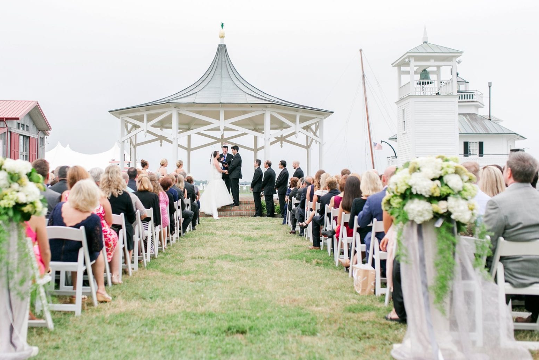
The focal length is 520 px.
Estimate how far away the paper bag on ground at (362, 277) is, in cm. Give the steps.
Opposite edges: (364, 263), (364, 295)
Physical span ≈ 37.4 cm
Span in the image = 295 − 263 = 32 px
Distance from the camera = focal length × physical span ÷ span in the image = 520 × 37.4 ÷ 32 = 607.8 cm
